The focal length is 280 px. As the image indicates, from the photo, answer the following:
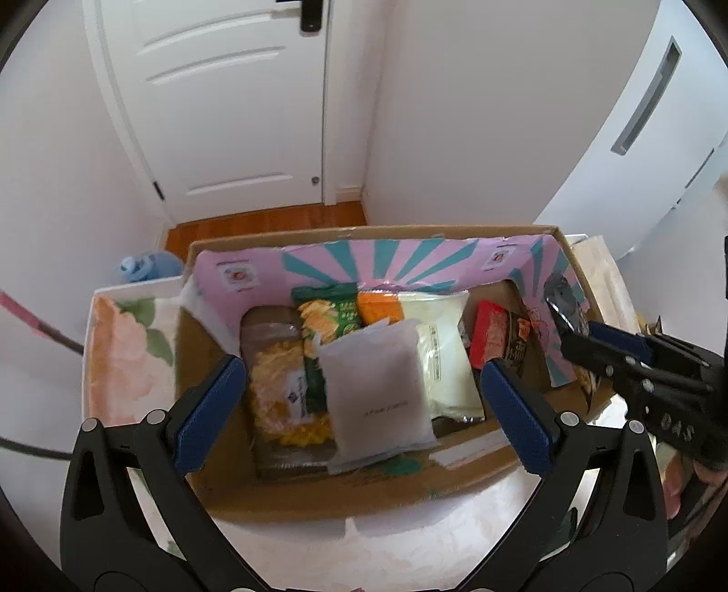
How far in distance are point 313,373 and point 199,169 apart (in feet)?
3.625

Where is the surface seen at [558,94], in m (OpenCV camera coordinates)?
(0.233, -0.218, 0.220)

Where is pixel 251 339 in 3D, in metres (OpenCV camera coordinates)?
(-0.095, 0.053, 0.220)

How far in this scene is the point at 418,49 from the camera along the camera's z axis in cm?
50.9

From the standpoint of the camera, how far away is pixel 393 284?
244mm

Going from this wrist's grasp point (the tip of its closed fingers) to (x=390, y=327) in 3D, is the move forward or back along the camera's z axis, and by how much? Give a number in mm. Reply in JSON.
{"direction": "forward", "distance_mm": 49}

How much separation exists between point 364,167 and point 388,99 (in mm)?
411

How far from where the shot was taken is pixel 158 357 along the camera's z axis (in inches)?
8.48

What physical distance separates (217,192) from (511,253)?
1200 mm

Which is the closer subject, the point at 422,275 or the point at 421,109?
the point at 422,275

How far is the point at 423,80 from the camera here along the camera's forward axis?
53.3cm

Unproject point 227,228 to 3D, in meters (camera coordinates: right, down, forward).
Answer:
(-0.636, -0.226, 1.181)

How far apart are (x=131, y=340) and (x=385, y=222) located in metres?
0.917

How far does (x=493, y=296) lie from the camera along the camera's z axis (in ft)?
0.926

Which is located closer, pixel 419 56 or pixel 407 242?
pixel 407 242

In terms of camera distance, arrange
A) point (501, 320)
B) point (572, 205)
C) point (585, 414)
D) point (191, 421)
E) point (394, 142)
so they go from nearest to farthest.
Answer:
point (191, 421), point (585, 414), point (501, 320), point (572, 205), point (394, 142)

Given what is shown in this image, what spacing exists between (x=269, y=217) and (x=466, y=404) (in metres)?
1.220

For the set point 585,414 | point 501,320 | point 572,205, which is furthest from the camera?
point 572,205

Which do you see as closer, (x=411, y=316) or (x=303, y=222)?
(x=411, y=316)

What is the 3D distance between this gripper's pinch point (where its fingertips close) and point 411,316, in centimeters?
9.6

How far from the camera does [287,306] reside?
9.63 inches

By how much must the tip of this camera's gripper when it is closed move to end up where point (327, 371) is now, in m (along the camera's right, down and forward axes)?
(-0.023, 0.023, 0.035)

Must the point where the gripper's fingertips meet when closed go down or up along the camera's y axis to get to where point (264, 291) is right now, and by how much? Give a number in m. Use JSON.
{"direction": "up", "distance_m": 0.024}

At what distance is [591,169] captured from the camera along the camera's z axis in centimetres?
24.0

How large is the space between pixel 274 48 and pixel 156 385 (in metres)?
0.909

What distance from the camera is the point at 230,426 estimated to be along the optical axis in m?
0.161

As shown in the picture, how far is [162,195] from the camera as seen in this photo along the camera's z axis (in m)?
0.967
